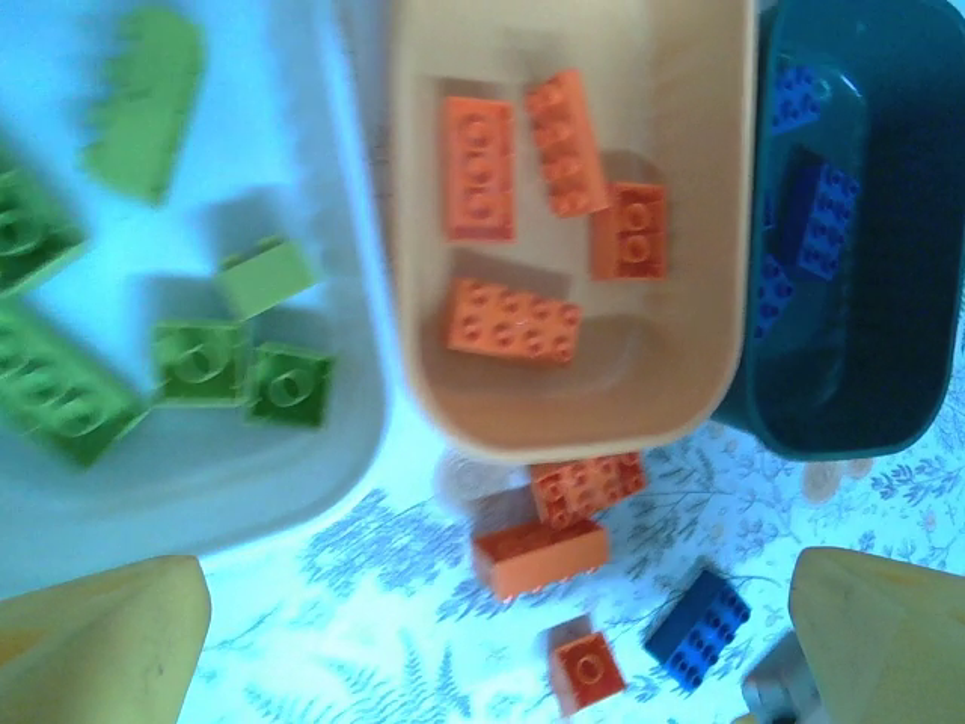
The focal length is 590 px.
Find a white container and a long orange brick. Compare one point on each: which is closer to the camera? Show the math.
White container: at (199, 481), depth ≈ 24.4 cm
Long orange brick: at (520, 558), depth ≈ 27.9 cm
Compare the depths: 24.4 < 27.9
Closer: white container
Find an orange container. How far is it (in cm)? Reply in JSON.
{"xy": [665, 67], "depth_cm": 29.8}
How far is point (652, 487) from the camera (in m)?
0.345
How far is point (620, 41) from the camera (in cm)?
30.1
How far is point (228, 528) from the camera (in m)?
0.208
